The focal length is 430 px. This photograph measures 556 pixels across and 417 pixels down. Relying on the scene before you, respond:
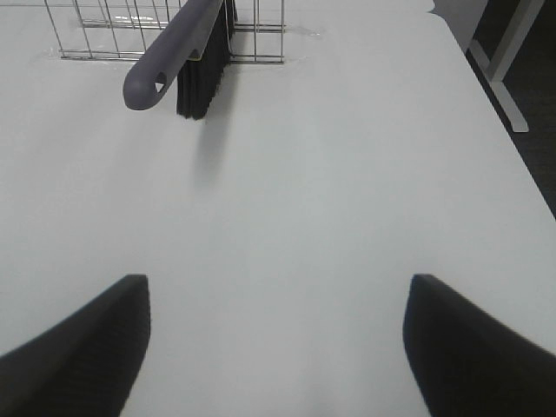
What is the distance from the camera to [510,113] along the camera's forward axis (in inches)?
62.05

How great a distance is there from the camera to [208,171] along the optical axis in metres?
0.47

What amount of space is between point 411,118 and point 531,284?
234mm

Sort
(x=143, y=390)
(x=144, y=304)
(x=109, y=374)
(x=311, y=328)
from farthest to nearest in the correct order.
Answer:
(x=311, y=328) > (x=143, y=390) > (x=144, y=304) > (x=109, y=374)

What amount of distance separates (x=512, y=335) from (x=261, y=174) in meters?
0.39

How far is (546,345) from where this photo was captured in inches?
14.32

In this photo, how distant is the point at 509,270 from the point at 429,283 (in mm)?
350

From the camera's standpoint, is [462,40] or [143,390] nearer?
[143,390]

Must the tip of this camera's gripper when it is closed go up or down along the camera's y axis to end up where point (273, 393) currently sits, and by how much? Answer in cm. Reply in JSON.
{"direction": "down", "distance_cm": 12.1}

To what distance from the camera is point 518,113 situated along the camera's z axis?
1.58m

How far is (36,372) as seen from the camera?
2.79 inches

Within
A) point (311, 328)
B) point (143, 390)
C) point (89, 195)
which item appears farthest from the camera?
point (89, 195)

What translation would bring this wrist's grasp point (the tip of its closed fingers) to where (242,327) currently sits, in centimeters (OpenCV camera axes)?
(-3.0, 8.1, 24.2)

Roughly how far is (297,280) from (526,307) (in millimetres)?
201

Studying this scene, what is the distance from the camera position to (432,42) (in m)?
0.65

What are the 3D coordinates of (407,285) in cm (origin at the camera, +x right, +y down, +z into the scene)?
(11.6, 8.3, 39.3)

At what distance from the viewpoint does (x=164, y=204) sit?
0.44m

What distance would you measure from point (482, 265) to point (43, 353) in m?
0.41

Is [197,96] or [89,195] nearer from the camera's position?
[89,195]

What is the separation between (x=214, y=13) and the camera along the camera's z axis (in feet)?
1.62

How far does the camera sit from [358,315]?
0.37 metres

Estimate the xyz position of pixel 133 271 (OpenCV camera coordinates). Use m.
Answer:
(-0.130, 0.070, 0.391)

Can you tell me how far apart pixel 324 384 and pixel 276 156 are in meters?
0.24

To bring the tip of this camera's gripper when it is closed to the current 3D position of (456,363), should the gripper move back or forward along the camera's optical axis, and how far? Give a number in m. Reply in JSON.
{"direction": "back", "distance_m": 0.027}

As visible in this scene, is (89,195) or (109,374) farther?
(89,195)

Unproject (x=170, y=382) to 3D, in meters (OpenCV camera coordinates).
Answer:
(-0.082, 0.144, 0.334)

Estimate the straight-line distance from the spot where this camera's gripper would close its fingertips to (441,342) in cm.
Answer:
4.3
